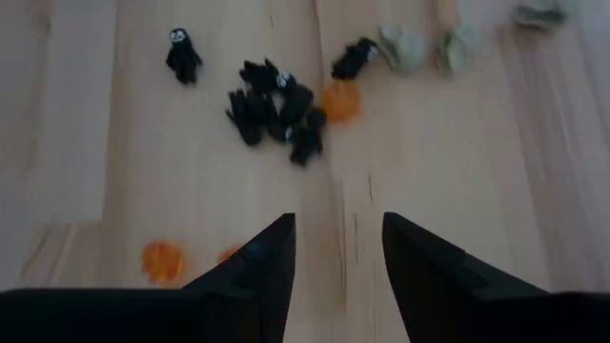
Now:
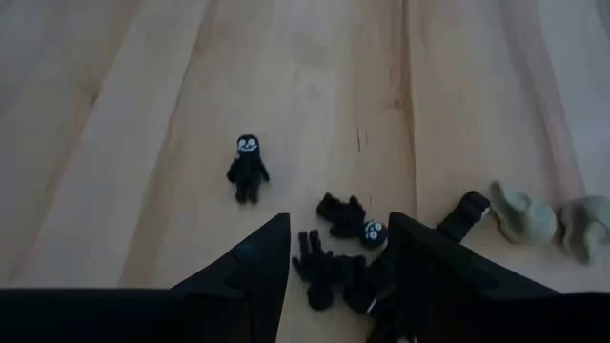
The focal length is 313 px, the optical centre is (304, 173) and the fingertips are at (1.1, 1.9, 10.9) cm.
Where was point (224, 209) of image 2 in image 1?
[171, 91]
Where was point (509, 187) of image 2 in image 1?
[388, 25]
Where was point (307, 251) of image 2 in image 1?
[237, 107]
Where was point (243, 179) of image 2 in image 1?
[180, 65]
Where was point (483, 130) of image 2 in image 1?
out of view
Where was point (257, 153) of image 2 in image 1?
[188, 42]
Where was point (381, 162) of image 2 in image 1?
[290, 29]
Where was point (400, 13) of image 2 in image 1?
out of view
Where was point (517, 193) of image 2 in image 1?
[392, 29]
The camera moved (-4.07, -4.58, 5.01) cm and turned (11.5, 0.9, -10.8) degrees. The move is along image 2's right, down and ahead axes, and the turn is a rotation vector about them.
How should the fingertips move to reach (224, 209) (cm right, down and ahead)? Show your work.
Same point in image 1: (171, 91)
Lens distortion: small
Corrected for the turn = (171, 91) rotated by (-11.5, -0.9, 10.8) degrees = (182, 132)
Shift in y = 132 - 209 = -77 px
Pixels from centre = 132 - 173 = -41 px
Depth = (focal length × move down - pixels from centre × move ahead) / shift = (313 × (-4.58) - (-41) × 5.01) / (-77) = (-1433.54 - (-205.41)) / (-77) = -1228.13 / (-77) = 15.9 cm
Right of the camera = (x - centre x) × depth / focal length = (224 - 304) × 15.9 / 313 = -4.1 cm
Down from the camera = (y - centre y) × depth / focal length = (209 - 173) × 15.9 / 313 = 1.8 cm
From the fingertips = (right, down, depth) - fingertips = (-4.1, 1.8, 15.9) - (1.1, 1.9, 10.9) = (-5.2, -0.1, 5.0) cm
Between the fingers? no
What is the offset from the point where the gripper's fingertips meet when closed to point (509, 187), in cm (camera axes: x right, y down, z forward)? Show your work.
Same point in image 1: (388, 25)
Lens distortion: small
Corrected for the turn = (388, 25) rotated by (-11.5, -0.9, 10.8) degrees = (396, 112)
Shift in x = 396 - 509 = -113 px
Pixels from centre = 396 - 304 = 92 px
Depth = (focal length × move right - pixels from centre × move ahead) / shift = (313 × (-4.07) - 92 × 5.01) / (-113) = (-1273.91 - 460.92) / (-113) = -1734.83 / (-113) = 15.4 cm
Right of the camera = (x - centre x) × depth / focal length = (509 - 304) × 15.4 / 313 = 10.1 cm
Down from the camera = (y - centre y) × depth / focal length = (187 - 173) × 15.4 / 313 = 0.7 cm
From the fingertips = (right, down, depth) - fingertips = (10.1, 0.7, 15.4) - (1.1, 1.9, 10.9) = (9.0, -1.2, 4.5) cm
Between the fingers? no
